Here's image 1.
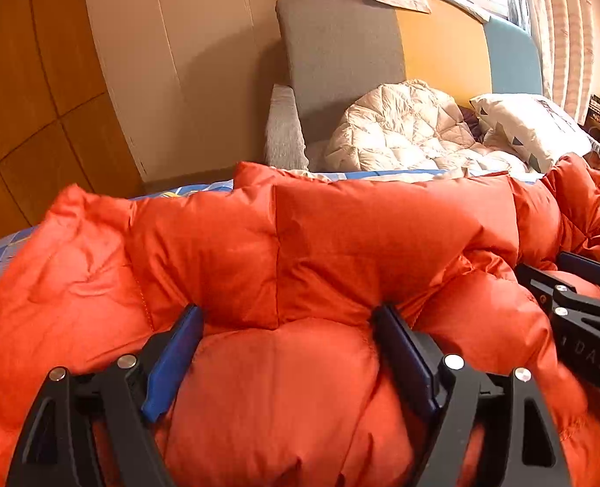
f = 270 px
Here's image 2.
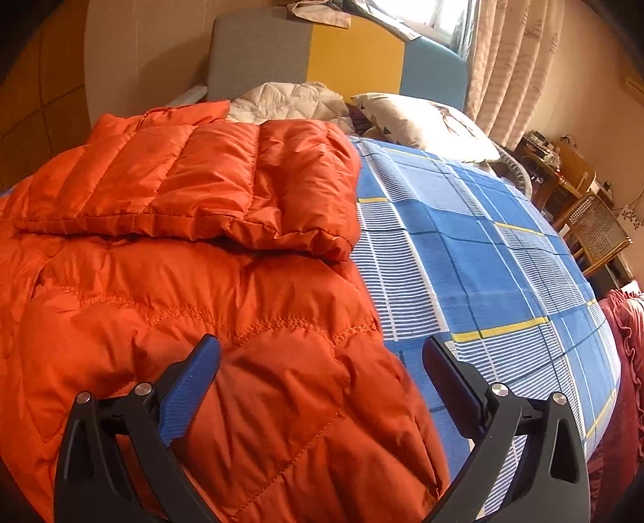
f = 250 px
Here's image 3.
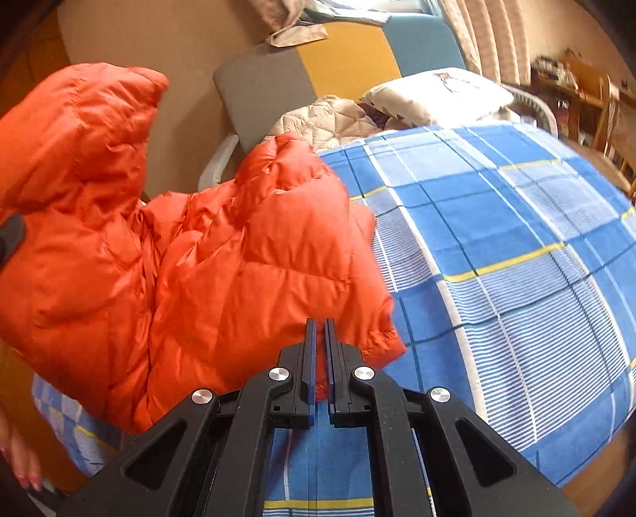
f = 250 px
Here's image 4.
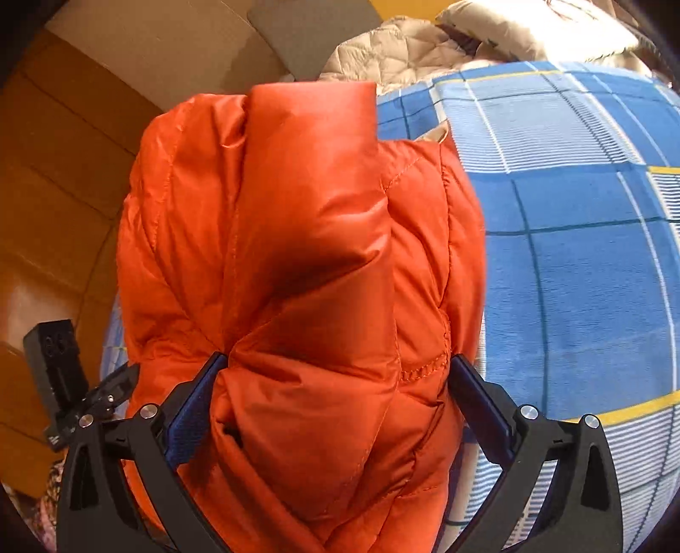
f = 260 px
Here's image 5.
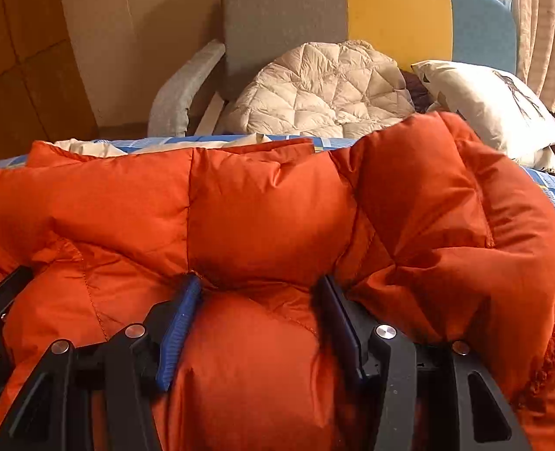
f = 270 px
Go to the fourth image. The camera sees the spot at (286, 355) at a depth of 8.1 centimetres.
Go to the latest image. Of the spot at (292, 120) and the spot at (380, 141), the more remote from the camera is the spot at (292, 120).
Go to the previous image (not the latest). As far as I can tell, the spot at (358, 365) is 7.5 centimetres from the camera.
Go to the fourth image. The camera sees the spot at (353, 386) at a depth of 7.4 centimetres.
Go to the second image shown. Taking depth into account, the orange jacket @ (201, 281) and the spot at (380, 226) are 16.5 centimetres apart.
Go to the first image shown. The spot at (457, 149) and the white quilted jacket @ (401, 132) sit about 16.3 centimetres from each other.
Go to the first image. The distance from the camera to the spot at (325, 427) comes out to 6.3 centimetres.
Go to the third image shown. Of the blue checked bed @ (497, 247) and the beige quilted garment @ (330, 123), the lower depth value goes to the blue checked bed.
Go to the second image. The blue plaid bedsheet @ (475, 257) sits 22.3 centimetres from the camera.
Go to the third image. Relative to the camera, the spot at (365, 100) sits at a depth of 67.7 centimetres.
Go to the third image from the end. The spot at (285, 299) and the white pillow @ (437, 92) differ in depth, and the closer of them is the spot at (285, 299).
